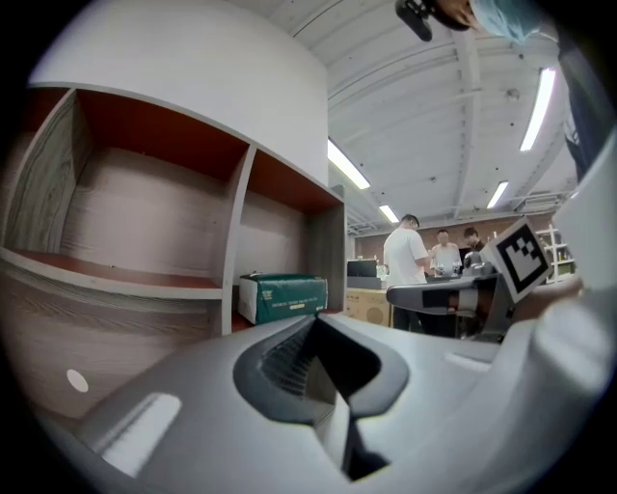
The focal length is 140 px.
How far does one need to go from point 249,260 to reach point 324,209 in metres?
0.24

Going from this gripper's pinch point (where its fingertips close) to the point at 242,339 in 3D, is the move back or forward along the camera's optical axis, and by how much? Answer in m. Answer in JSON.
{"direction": "back", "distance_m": 0.044}

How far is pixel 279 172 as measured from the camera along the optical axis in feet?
0.82

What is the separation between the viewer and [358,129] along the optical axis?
1.56 metres

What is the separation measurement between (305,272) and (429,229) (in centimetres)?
498.5

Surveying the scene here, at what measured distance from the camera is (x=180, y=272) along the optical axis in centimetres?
20.5

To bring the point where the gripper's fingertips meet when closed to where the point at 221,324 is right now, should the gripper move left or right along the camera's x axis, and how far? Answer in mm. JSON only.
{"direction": "left", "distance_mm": 111}

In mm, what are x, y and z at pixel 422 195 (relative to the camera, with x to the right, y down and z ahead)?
(2602, -1152, 2746)

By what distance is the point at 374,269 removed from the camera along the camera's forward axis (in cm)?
222.0

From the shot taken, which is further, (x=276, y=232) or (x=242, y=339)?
(x=276, y=232)

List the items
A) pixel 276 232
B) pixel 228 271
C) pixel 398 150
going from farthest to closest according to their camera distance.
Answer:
pixel 398 150, pixel 276 232, pixel 228 271

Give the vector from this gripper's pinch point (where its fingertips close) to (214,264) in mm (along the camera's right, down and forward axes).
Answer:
(-152, -24, 87)

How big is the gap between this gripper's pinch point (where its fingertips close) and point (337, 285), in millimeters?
233

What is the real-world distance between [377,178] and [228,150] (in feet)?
9.69

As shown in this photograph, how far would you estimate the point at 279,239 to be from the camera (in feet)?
1.19

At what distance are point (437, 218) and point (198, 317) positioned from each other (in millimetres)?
5341

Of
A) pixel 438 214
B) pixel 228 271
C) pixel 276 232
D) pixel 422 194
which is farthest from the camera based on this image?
pixel 438 214

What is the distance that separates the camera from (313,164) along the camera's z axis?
0.49 metres

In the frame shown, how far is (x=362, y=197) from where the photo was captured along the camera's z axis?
3.15 metres

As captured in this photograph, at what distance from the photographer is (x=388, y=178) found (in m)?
2.47

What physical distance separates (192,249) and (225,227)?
11.5cm

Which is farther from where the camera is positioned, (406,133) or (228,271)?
(406,133)

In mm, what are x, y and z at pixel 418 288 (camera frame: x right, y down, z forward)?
(119, 47, 133)

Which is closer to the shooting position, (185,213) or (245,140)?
(245,140)

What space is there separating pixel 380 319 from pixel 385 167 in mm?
2443

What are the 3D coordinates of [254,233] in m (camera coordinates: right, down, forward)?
(-0.123, -0.028, 0.318)

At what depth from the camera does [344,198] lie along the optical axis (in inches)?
14.08
